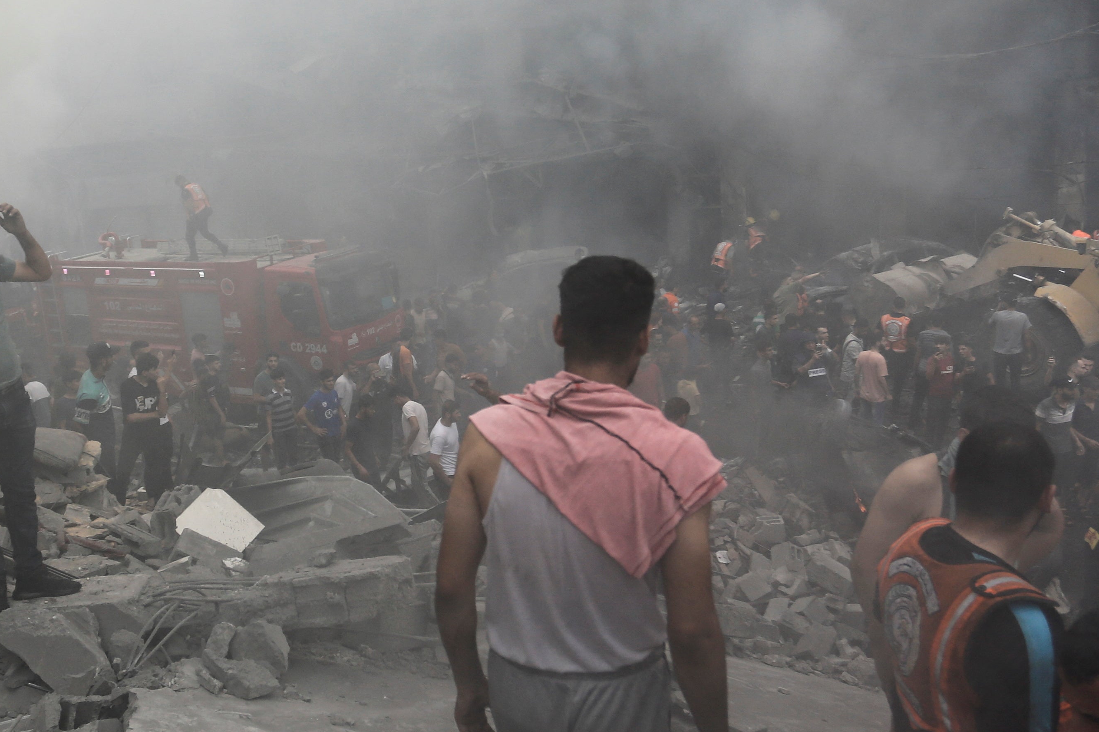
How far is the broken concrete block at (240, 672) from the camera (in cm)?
369.5
